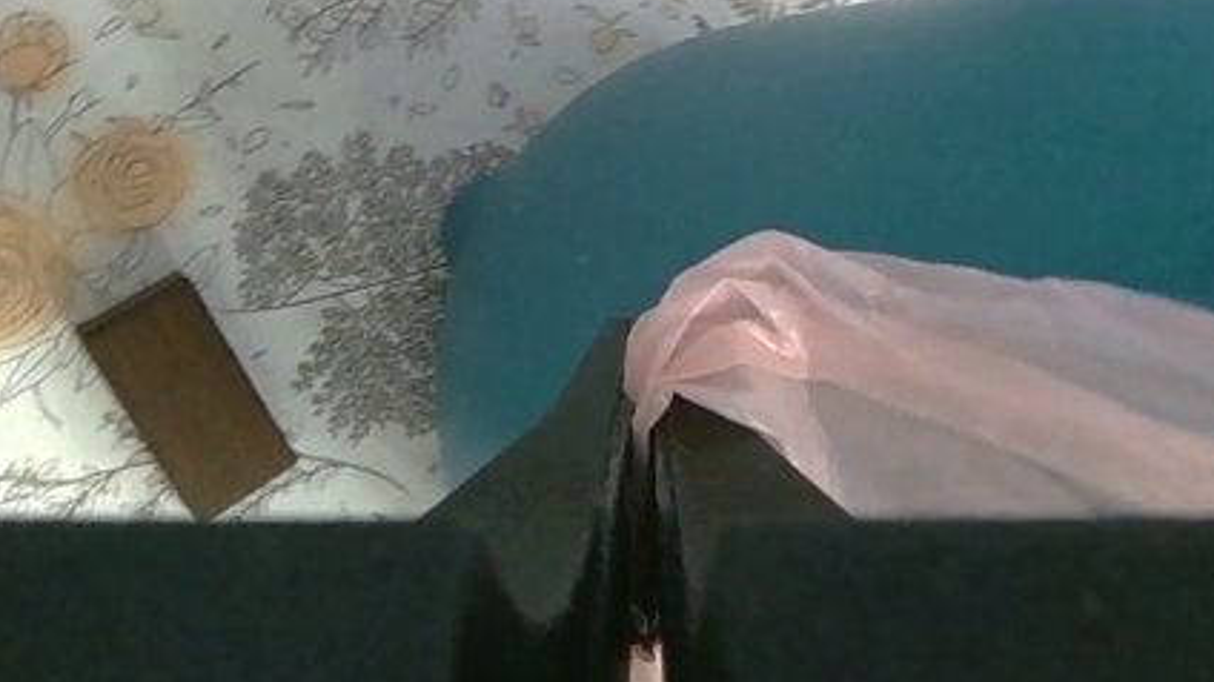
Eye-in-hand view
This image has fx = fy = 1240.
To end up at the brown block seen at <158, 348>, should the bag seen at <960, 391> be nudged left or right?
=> left
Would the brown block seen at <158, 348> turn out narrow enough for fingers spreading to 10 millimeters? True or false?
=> false
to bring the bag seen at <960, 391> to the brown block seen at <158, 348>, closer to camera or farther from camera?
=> farther
